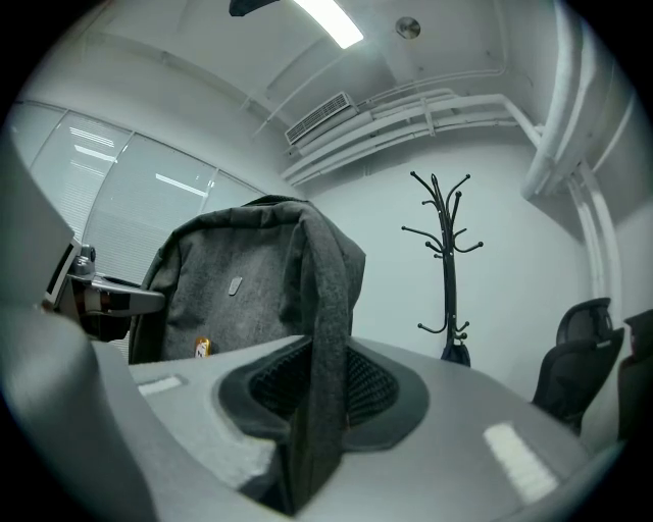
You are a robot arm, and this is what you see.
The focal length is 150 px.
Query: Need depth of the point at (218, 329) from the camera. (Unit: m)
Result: Roughly 0.14m.
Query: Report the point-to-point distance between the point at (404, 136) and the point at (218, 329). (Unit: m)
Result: I get 2.04m.
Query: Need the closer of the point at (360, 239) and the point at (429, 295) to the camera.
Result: The point at (429, 295), it seems.
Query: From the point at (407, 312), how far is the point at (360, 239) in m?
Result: Roughly 0.92m in a straight line.
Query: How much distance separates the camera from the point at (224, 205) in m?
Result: 1.54m, roughly.
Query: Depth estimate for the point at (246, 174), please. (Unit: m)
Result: 1.73m from the camera.
